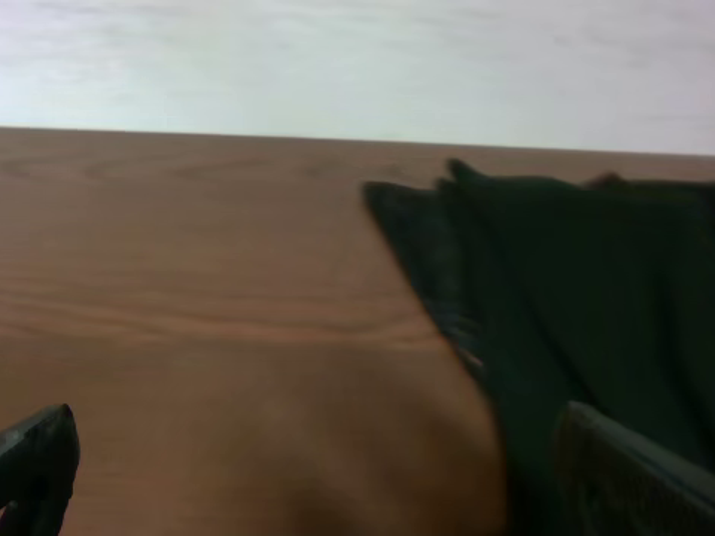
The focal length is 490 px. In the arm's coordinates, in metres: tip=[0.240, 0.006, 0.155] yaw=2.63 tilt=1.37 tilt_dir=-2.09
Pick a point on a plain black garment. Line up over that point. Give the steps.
Plain black garment: pixel (614, 300)
Where the gripper would land: below the image
Error right in the image: about 0.222 m
Error up in the image: about 0.213 m
Image right, in the arm's axes = (cos(yaw), sin(yaw)) = (cos(2.63), sin(2.63)) = (-0.872, 0.490)
Image up, in the arm's axes = (-sin(yaw), cos(yaw)) = (-0.490, -0.872)
Move = error right * image right + error up * image up = 0.222 * (-0.872, 0.490) + 0.213 * (-0.490, -0.872) = (-0.298, -0.077) m
Target = tip + move = (0.240, 0.006) + (-0.298, -0.077) = (-0.058, -0.071) m
Distance to move = sqrt((-0.298)^2 + (-0.077)^2) = 0.308 m
Lined up before moving (within 0.02 m)? 0.308 >= 0.02, so no
